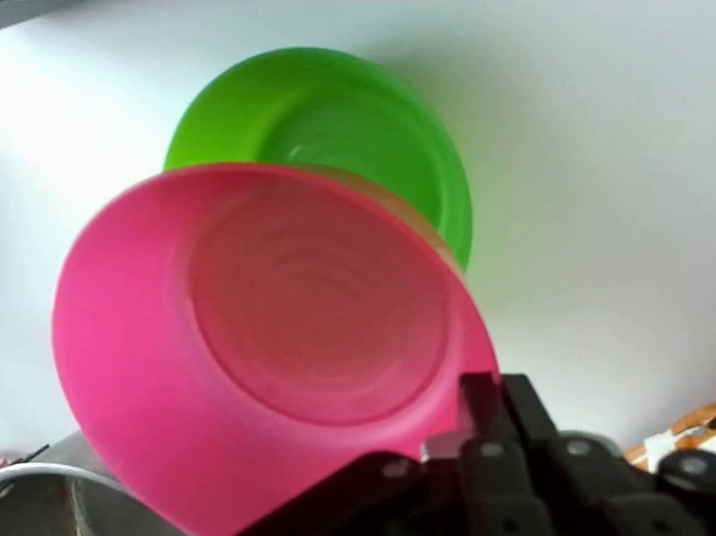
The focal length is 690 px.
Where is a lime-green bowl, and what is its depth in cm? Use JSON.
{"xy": [308, 107], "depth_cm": 27.3}
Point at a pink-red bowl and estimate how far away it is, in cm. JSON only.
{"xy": [270, 331], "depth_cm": 21.0}
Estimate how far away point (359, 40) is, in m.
0.269
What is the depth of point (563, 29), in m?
0.250
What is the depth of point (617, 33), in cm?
24.6
